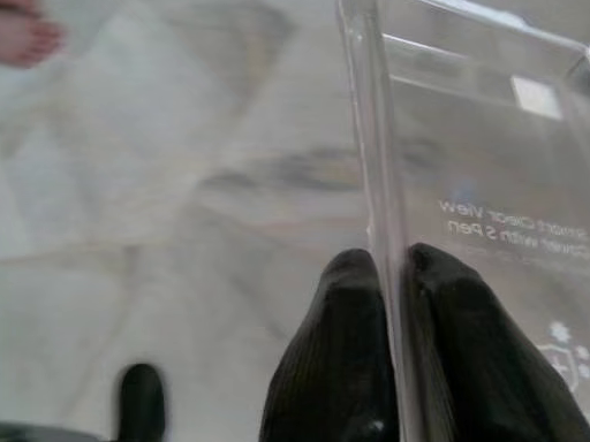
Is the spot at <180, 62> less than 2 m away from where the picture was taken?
Yes
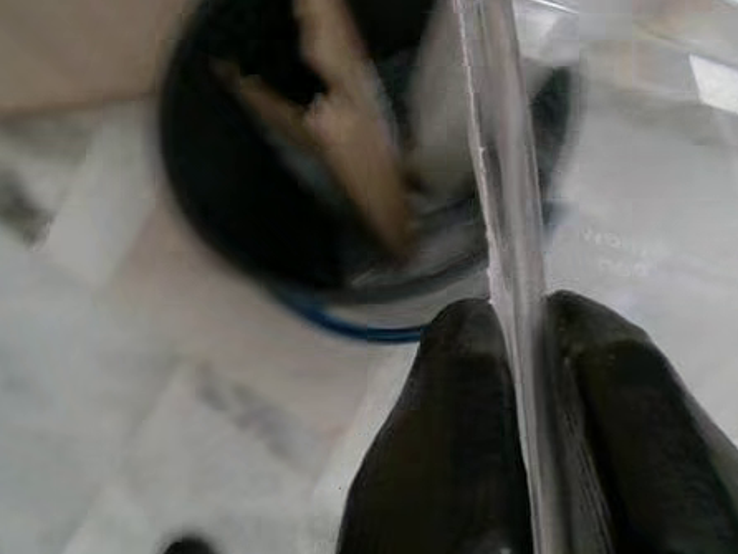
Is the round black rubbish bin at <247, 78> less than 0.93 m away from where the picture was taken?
Yes
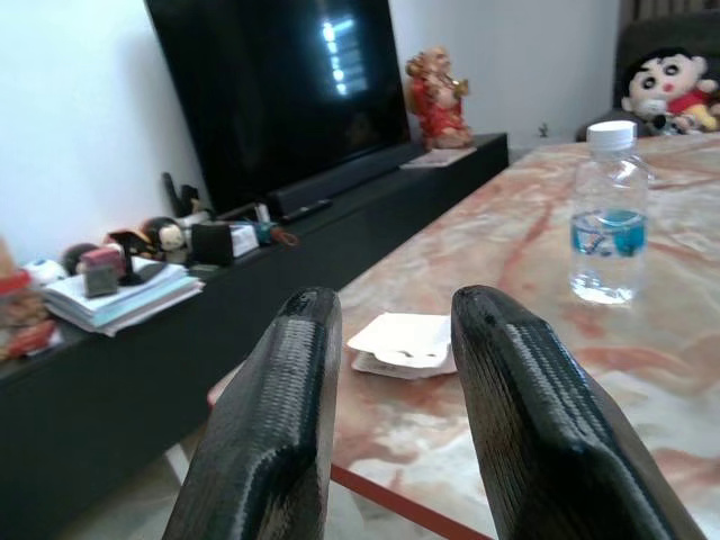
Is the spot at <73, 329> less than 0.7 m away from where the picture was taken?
No
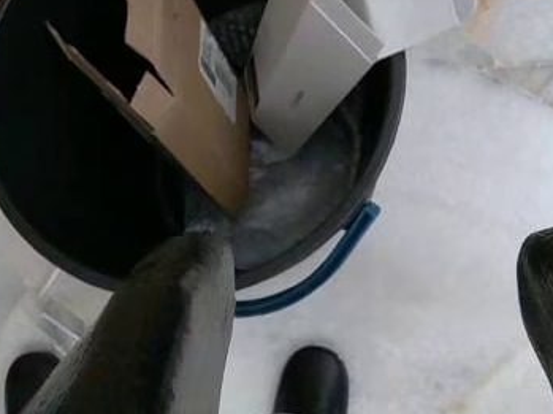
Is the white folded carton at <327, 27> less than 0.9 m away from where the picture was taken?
Yes
